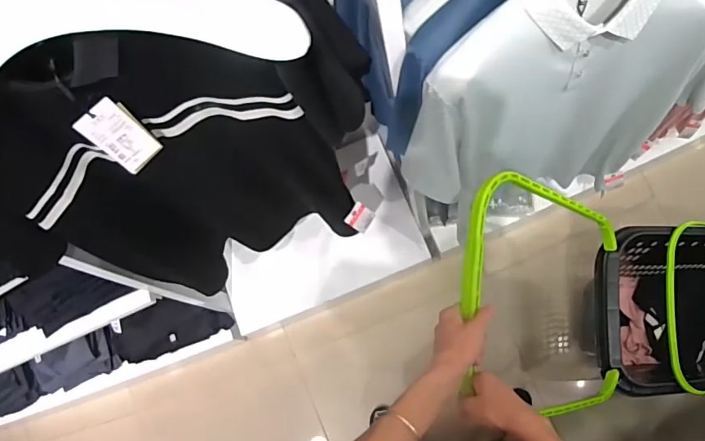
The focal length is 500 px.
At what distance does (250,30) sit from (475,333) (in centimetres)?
41.0

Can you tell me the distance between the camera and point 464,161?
2.417 feet

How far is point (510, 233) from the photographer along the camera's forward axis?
138.8 cm

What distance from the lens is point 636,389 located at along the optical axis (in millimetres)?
880

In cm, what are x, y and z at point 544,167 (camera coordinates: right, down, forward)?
(39.5, -11.0, 97.4)

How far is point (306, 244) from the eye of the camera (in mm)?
1395

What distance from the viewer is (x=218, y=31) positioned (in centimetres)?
35.4

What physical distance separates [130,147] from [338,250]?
91.3 centimetres

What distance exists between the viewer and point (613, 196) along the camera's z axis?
1.373m

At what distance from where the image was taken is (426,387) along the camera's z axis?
1.668 ft

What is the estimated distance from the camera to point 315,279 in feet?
4.461

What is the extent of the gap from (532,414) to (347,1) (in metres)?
0.587

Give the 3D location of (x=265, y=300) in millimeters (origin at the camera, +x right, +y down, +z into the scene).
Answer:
(-251, 227, 1411)

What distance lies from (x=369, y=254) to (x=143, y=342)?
0.732m

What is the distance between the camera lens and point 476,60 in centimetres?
52.0

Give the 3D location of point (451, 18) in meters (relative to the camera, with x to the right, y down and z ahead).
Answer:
(0.110, -0.234, 0.537)
